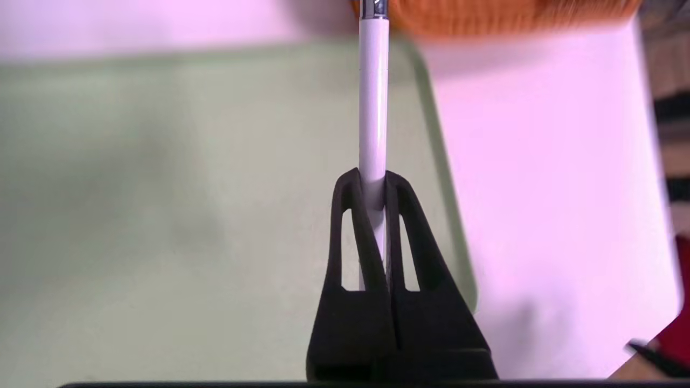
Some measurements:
Quick one: depth of the point at 628,102? approximately 47.6 cm
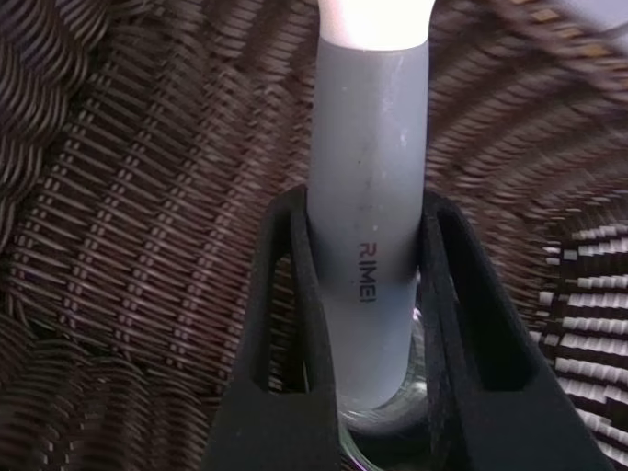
Quick one: depth of the point at 566,93? approximately 20.6 cm
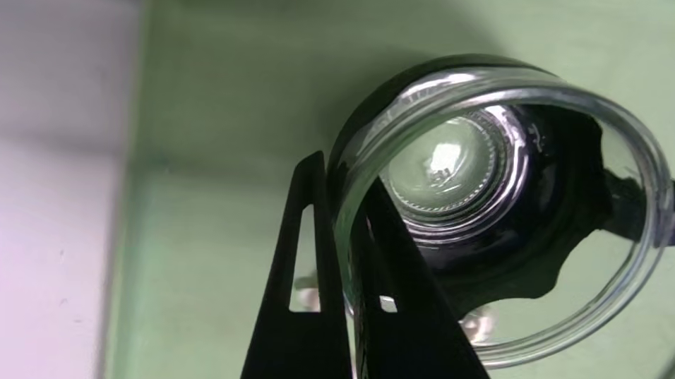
Quick one: depth of the point at 288,173? approximately 14.7 cm
